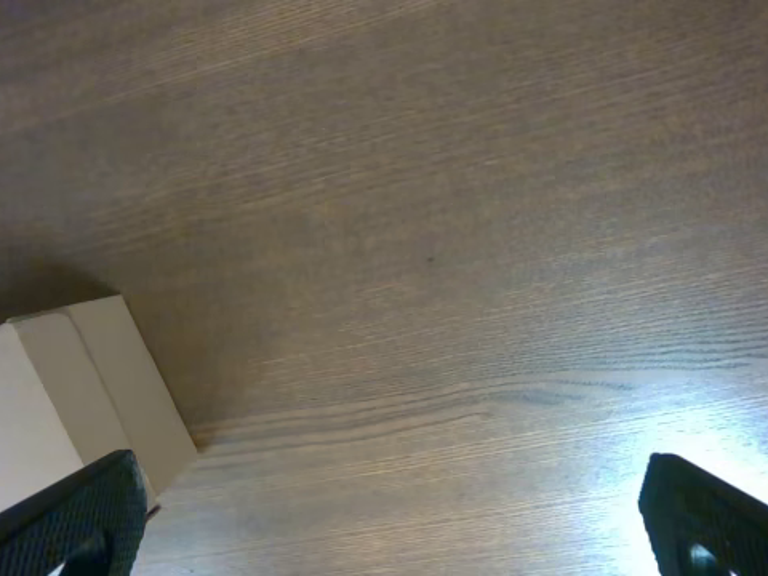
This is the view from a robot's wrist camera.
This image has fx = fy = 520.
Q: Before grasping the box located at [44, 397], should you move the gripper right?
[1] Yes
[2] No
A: [2] No
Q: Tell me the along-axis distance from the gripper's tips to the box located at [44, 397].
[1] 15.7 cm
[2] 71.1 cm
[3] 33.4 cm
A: [1] 15.7 cm
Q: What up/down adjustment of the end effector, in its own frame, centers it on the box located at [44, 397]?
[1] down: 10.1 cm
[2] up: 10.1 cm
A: [1] down: 10.1 cm
